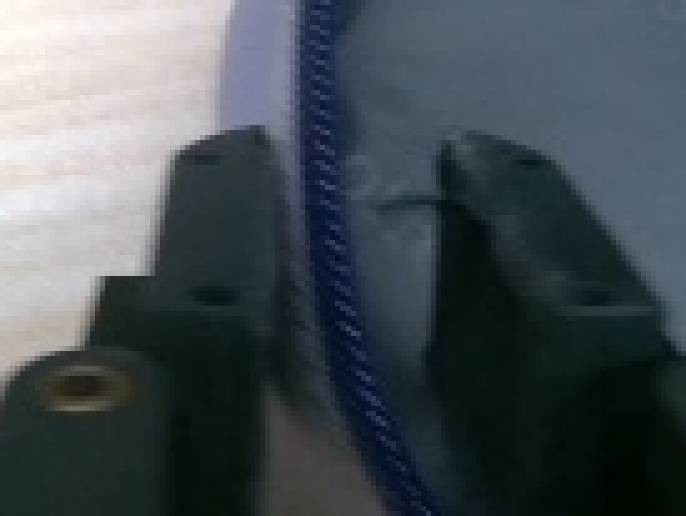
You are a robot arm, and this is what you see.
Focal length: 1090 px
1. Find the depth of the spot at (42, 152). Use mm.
137 mm.
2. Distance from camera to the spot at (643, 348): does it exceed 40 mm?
Yes.
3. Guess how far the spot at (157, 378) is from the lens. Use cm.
6.9 cm.
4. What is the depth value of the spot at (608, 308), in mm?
76 mm.
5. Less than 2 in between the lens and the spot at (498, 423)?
No.
